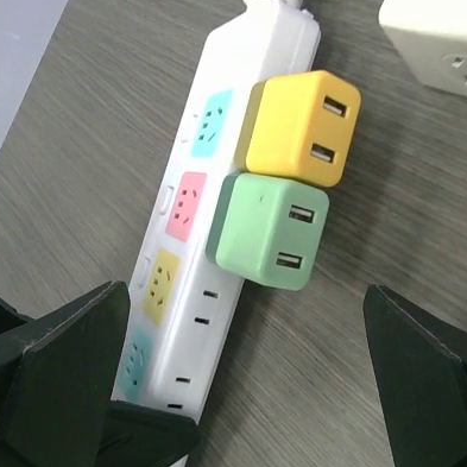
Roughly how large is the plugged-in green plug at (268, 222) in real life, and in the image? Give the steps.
Real span ≈ 3.9 cm
Opposite edges: (253, 280), (280, 178)
Apparent span = sqrt((280 - 253)^2 + (280 - 178)^2) = 106 px
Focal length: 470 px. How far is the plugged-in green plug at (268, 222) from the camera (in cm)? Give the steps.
Depth = focal length * real span / apparent span = 470 * 3.9 / 106 = 17.3 cm
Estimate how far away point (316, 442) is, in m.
0.218
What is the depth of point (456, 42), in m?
0.156
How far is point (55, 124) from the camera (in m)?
0.409
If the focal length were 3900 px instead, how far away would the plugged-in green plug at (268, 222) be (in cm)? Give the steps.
Depth = focal length * real span / apparent span = 3900 * 3.9 / 106 = 143.5 cm
